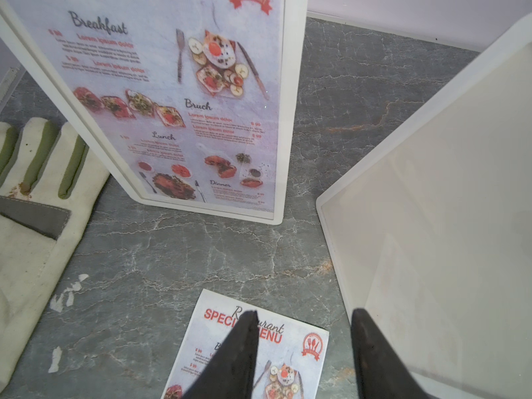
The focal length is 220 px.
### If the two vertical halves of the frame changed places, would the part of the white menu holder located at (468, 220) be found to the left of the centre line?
yes

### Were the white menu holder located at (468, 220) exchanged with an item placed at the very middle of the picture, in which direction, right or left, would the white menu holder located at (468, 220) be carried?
left

